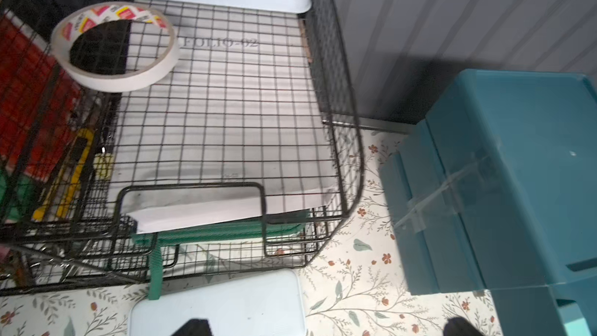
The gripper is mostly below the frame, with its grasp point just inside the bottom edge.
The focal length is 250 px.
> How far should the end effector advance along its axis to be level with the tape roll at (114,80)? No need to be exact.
14 cm.
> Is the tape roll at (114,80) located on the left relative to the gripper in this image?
Yes.
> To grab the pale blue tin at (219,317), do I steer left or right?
Left.
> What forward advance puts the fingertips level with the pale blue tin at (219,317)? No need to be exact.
14 cm.
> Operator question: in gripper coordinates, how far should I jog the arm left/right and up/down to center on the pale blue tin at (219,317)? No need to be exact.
Left: 13 cm; down: 18 cm.
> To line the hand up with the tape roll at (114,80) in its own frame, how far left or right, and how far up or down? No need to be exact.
Left: 15 cm; up: 7 cm.
